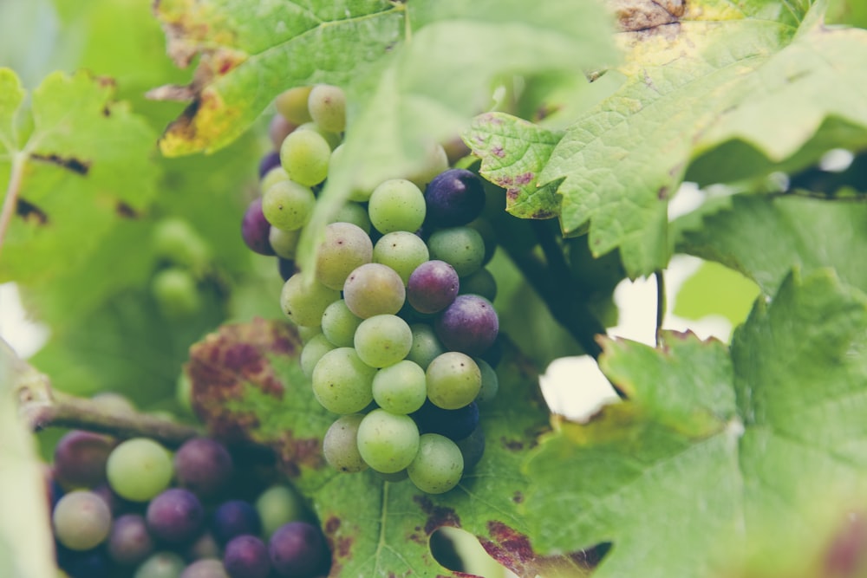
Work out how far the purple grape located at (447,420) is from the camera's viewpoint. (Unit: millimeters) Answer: 280mm
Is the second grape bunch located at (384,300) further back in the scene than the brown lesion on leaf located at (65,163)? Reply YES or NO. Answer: NO
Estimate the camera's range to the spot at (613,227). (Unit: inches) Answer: 10.5in
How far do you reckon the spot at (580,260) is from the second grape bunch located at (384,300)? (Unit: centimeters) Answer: 6.9cm
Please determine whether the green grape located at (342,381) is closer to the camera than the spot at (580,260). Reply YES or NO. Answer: YES
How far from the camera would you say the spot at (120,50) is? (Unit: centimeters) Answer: 44.0cm
